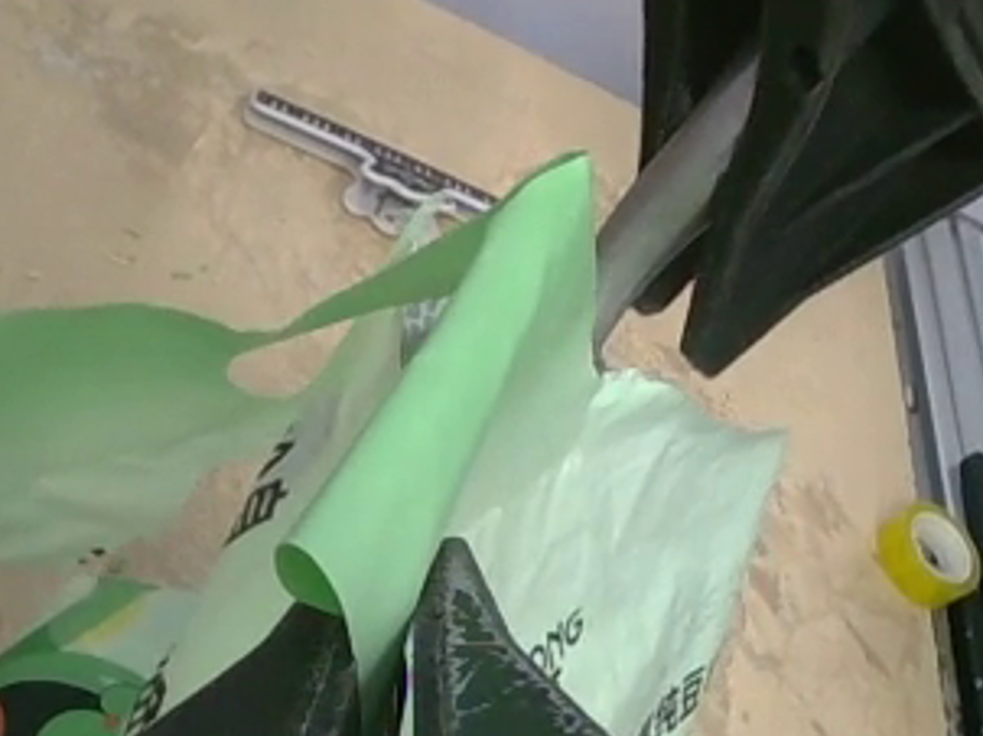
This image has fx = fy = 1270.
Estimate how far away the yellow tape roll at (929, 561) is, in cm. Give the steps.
Real size ~ 4.7 cm
Opposite edges: (902, 511), (955, 600)
Size in pixels = sqrt((955 - 902)**2 + (600 - 511)**2) = 104 px
Depth = focal length * real size / size in pixels = 1270 * 4.7 / 104 = 57.4 cm
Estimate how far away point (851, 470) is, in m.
0.618
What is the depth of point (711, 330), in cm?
27.4
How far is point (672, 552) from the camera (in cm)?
24.7
